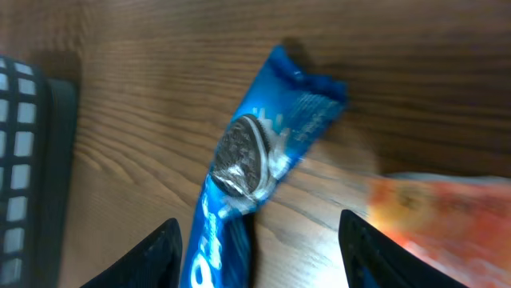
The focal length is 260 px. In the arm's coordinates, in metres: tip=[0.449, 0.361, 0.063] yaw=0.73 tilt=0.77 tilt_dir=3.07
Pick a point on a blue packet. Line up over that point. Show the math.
Blue packet: at (293, 103)
Where the gripper would land: (319, 211)
Error right in the picture: about -0.001 m
Error up in the picture: about 0.059 m
Picture right, in the arm's axes = (cos(yaw), sin(yaw)) = (cos(0.73), sin(0.73)) = (0.745, 0.667)
Picture up, in the arm's axes = (-sin(yaw), cos(yaw)) = (-0.667, 0.745)
Move = error right * picture right + error up * picture up = -0.001 * (0.745, 0.667) + 0.059 * (-0.667, 0.745) = (-0.040, 0.043) m
Goal = tip + move = (0.449, 0.361) + (-0.040, 0.043) = (0.409, 0.404) m
Length of the move = sqrt((-0.040)^2 + 0.043^2) = 0.059 m
Lined up already (within 0.02 m)? 0.059 >= 0.02, so no
